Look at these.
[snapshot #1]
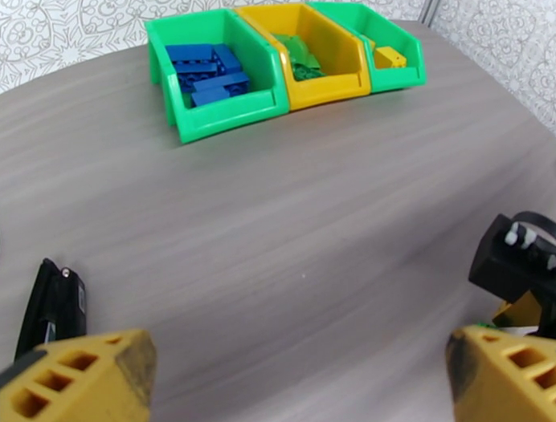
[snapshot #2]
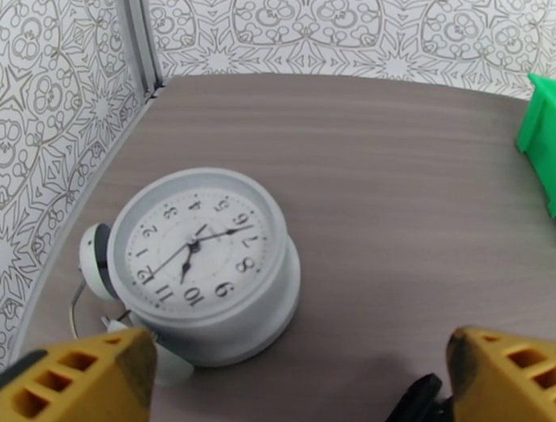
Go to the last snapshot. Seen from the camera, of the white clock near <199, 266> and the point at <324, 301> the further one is the point at <324, 301>.
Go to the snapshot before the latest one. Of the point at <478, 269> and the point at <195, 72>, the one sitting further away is the point at <195, 72>.
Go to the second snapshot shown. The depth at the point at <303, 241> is 0.232 m.
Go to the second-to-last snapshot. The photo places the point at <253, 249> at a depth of 0.281 m.
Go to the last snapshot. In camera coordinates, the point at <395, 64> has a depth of 0.394 m.
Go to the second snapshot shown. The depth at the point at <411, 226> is 0.235 m.
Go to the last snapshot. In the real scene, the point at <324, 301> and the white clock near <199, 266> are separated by 0.081 m, point to point.
